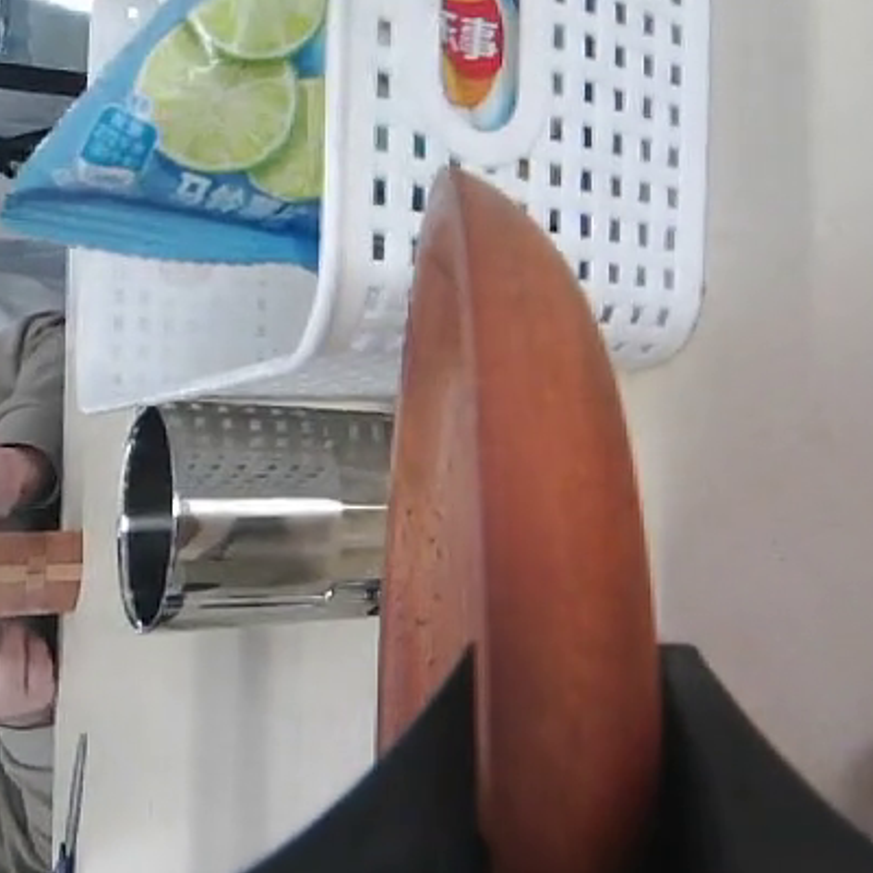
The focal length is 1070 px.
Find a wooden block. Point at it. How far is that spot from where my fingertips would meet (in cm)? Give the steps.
Where the fingertips would meet: at (568, 753), depth: about 12.0 cm
Wooden block: at (29, 570), depth: about 77.7 cm
Ahead = object depth - fingertip depth = 77.7 - 12.0 = 65.7 cm
Right of the fingertips: about -37.8 cm
Down from the fingertips: about 5.2 cm
Total distance = sqrt(ahead^2 + right^2 + down^2) = sqrt(65.7^2 + (-37.8)^2 + 5.2^2) = 76.0 cm
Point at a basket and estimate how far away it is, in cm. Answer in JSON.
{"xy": [596, 153], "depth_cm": 22.1}
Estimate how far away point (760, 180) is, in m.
0.223
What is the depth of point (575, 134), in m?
0.218
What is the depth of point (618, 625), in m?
0.092
